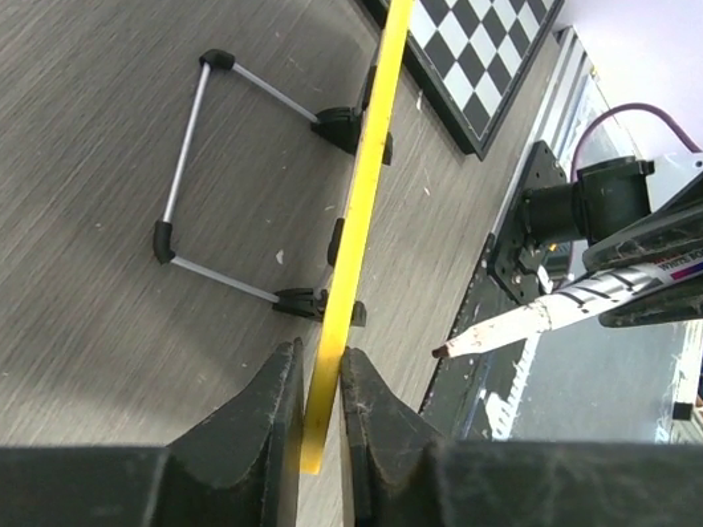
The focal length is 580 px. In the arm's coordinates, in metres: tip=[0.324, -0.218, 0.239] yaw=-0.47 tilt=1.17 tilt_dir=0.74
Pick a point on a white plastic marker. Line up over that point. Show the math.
White plastic marker: pixel (610, 288)
Spot straight below the gripper: (71, 370)
Offset right in the image ~ 0.066 m
Offset up in the image ~ 0.018 m
Image right, in the arm's axes = (cos(yaw), sin(yaw)) = (cos(-0.47), sin(-0.47)) = (0.892, -0.453)
Image up, in the arm's axes = (-sin(yaw), cos(yaw)) = (0.453, 0.892)
Move = offset right * image right + offset up * image up = 0.066 * (0.892, -0.453) + 0.018 * (0.453, 0.892) = (0.067, -0.014) m
Goal = tip + move = (0.324, -0.218) + (0.067, -0.014) = (0.391, -0.232) m
Length of the move = sqrt(0.067**2 + (-0.014)**2) = 0.068 m
Lined up to begin with (within 0.02 m)? 0.068 >= 0.02, so no
